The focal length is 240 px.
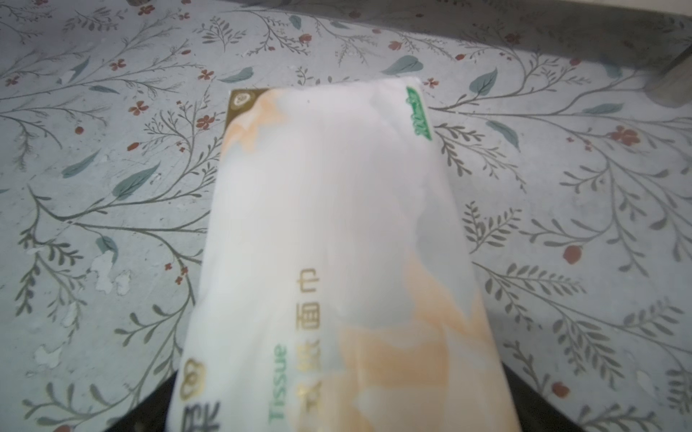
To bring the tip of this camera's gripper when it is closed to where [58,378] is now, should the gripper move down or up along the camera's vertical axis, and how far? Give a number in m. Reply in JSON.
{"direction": "down", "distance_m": 0.022}

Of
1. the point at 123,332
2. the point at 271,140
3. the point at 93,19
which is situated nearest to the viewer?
the point at 271,140

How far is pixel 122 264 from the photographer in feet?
0.44

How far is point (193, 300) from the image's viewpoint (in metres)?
0.12

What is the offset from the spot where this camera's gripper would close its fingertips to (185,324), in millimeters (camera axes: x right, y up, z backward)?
(-79, -2, -26)

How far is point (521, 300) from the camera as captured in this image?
0.12 metres

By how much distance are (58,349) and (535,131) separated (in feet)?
0.97

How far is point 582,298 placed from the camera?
0.388 feet

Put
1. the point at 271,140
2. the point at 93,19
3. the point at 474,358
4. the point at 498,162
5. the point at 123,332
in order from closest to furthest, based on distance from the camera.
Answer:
the point at 474,358
the point at 271,140
the point at 123,332
the point at 498,162
the point at 93,19

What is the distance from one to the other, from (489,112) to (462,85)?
30mm

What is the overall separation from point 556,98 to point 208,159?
0.811 feet

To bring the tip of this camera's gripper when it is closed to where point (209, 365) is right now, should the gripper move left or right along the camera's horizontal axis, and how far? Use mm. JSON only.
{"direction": "left", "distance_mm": 34}

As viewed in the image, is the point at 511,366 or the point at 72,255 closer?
the point at 511,366

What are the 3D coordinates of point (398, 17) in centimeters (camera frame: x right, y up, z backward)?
(5.1, 16.6, -22.1)

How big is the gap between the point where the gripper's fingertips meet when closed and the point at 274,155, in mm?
77

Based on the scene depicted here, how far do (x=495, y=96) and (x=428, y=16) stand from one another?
104 millimetres

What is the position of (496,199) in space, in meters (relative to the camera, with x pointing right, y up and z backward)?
(0.090, 0.007, -0.142)

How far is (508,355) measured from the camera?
4.33 inches

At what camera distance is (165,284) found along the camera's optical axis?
130 mm

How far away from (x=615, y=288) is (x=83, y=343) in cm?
26.4

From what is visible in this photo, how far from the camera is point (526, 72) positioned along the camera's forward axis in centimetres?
18.4

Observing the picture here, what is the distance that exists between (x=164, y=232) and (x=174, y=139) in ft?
0.22

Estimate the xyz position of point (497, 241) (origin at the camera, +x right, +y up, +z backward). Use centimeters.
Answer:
(8.4, -1.5, -13.2)

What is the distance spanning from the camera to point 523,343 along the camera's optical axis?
0.11 m

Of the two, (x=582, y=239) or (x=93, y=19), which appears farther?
(x=93, y=19)

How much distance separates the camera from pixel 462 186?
0.15 meters

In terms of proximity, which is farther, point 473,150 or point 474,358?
point 473,150
